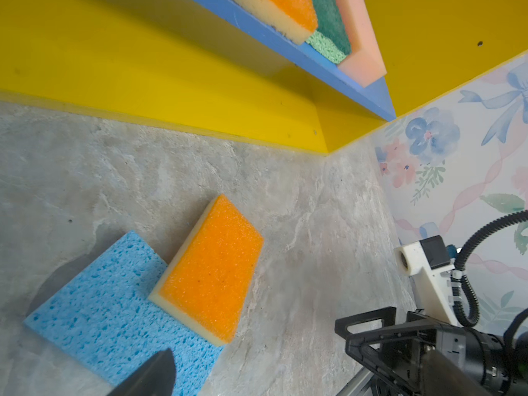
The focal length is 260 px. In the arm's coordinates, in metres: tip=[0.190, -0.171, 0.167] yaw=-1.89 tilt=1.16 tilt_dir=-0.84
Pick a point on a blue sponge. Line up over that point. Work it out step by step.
Blue sponge: pixel (99, 319)
Spot straight below the gripper: (136, 361)
Error right in the image ≈ -0.028 m
Error up in the image ≈ 0.023 m
Image right, in the arm's axes = (cos(yaw), sin(yaw)) = (cos(-1.89), sin(-1.89)) = (-0.314, -0.949)
Image up, in the arm's axes = (-sin(yaw), cos(yaw)) = (0.949, -0.314)
Move = error right * image right + error up * image up = -0.028 * (-0.314, -0.949) + 0.023 * (0.949, -0.314) = (0.031, 0.019) m
New position = tip + move = (0.190, -0.171) + (0.031, 0.019) = (0.221, -0.152) m
Length of the move = sqrt(0.031^2 + 0.019^2) = 0.036 m
Already lined up (within 0.02 m)? 0.036 >= 0.02, so no
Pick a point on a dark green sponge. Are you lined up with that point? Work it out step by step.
Dark green sponge: pixel (331, 43)
Spot straight below the gripper: (136, 361)
Error right in the image ≈ 0.046 m
Error up in the image ≈ 0.230 m
Image right, in the arm's axes = (cos(yaw), sin(yaw)) = (cos(-1.89), sin(-1.89)) = (-0.314, -0.949)
Image up, in the arm's axes = (-sin(yaw), cos(yaw)) = (0.949, -0.314)
Move = error right * image right + error up * image up = 0.046 * (-0.314, -0.949) + 0.230 * (0.949, -0.314) = (0.204, -0.116) m
New position = tip + move = (0.190, -0.171) + (0.204, -0.116) = (0.394, -0.287) m
Length of the move = sqrt(0.204^2 + (-0.116)^2) = 0.235 m
Lined up (within 0.02 m)? 0.235 >= 0.02, so no
